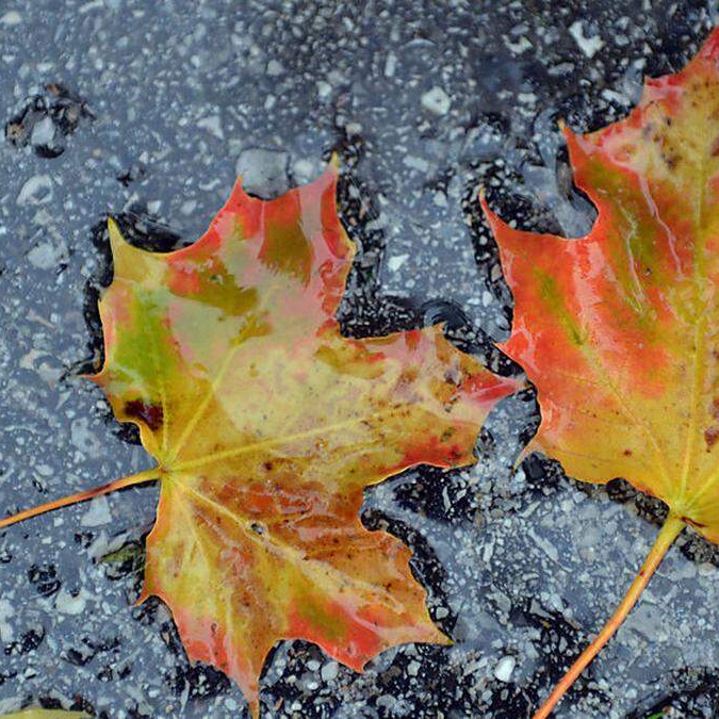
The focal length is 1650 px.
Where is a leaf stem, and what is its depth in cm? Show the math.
Pixel: (619, 611)
Edges: (542, 717), (681, 517)
Apparent size = sqrt((681 - 542)^2 + (717 - 517)^2) = 244 px
True size: about 4.3 cm
Distance from the camera = focal length * true size / apparent size = 1650 * 4.3 / 244 = 29.1 cm
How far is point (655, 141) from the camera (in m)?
0.285
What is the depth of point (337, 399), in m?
0.292
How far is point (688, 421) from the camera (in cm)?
28.4
